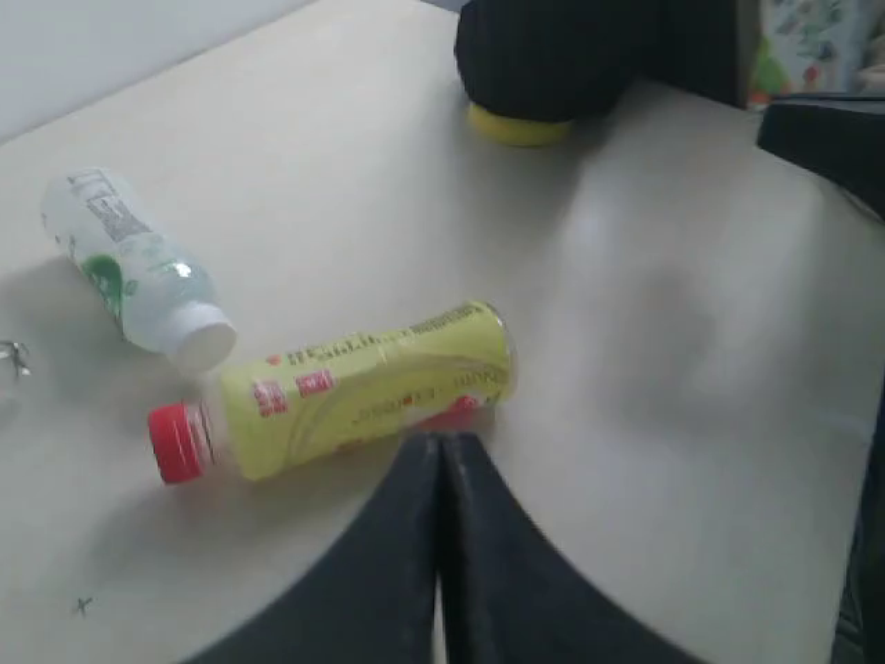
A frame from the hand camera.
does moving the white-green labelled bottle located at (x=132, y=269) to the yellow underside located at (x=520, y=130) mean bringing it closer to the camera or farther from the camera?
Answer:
farther
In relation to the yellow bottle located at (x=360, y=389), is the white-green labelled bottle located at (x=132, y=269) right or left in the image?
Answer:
left
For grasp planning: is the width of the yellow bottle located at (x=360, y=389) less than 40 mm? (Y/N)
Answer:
N
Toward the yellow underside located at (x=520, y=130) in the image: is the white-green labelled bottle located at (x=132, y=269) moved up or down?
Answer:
up
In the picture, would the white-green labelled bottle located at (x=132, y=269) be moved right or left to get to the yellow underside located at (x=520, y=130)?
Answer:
right
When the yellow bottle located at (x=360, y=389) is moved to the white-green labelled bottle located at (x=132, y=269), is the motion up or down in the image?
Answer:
up
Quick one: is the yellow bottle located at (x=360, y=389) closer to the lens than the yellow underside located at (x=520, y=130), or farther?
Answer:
closer
